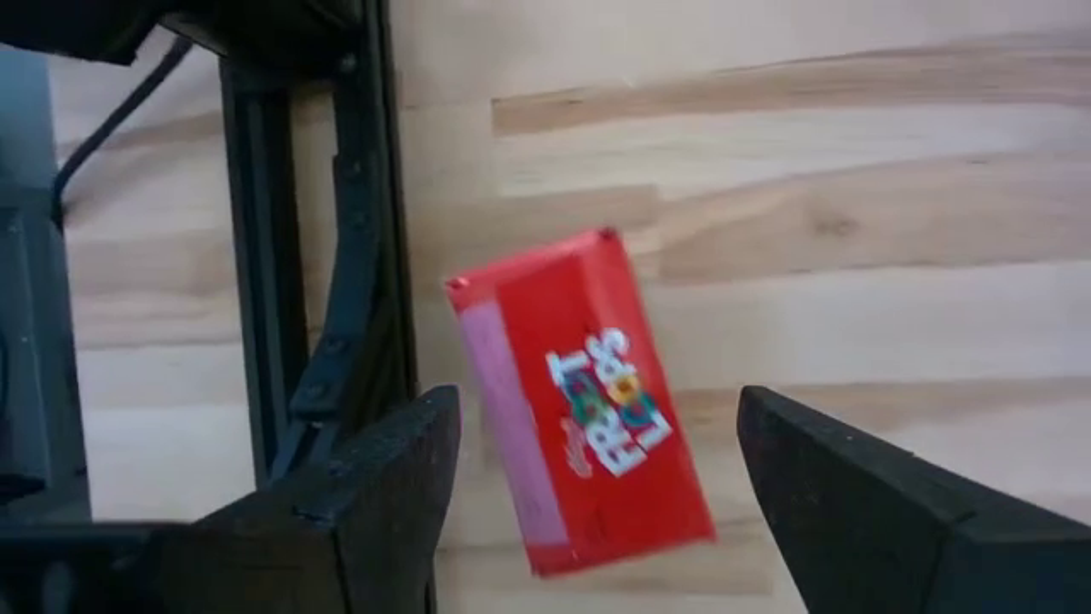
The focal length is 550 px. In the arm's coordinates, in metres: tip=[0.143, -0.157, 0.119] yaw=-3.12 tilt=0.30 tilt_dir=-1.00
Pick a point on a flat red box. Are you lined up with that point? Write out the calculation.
Flat red box: at (580, 405)
Where the gripper would land: (612, 366)
Error right in the picture ≈ -0.008 m
Error up in the picture ≈ -0.011 m
Picture right, in the arm's axes = (cos(yaw), sin(yaw)) = (cos(-3.12), sin(-3.12)) = (-1.000, -0.022)
Picture up, in the arm's axes = (-sin(yaw), cos(yaw)) = (0.022, -1.000)
Move = error right × picture right + error up × picture up = -0.008 × (-1.000, -0.022) + (-0.011) × (0.022, -1.000) = (0.008, 0.011) m
Goal = tip + move = (0.143, -0.157) + (0.008, 0.011) = (0.151, -0.146) m
Length of the move = √(0.008² + 0.011²) = 0.014 m
Lined up (within 0.02 m)? 0.014 < 0.02, so yes
